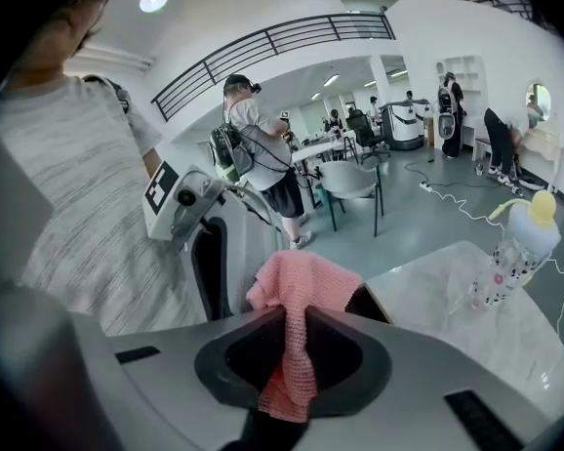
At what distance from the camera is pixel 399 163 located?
6.957ft

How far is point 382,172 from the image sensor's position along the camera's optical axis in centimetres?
211.4

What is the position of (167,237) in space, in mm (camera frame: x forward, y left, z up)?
(149, 132, -12)

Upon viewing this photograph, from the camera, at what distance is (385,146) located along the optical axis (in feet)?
9.031

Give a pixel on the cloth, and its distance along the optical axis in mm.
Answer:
(296, 275), 93 mm

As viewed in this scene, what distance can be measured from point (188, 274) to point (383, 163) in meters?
3.236

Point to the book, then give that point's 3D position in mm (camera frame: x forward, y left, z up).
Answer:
[373, 303], at (164, -124, -106)

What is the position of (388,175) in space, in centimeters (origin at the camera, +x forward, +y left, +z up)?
(196.5, -169.2, 84.0)

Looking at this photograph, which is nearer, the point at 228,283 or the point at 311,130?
the point at 228,283

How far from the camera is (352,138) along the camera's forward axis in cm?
292.4

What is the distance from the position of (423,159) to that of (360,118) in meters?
1.499

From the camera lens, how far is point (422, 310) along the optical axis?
0.189 meters

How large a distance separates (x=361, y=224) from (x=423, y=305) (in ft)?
4.630

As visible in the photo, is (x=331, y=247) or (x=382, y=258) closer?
(x=382, y=258)

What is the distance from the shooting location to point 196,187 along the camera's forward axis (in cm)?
12.9

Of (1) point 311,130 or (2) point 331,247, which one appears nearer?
(2) point 331,247

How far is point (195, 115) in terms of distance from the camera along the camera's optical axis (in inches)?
108.92

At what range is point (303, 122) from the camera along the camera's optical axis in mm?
6140

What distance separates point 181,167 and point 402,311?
4169 millimetres
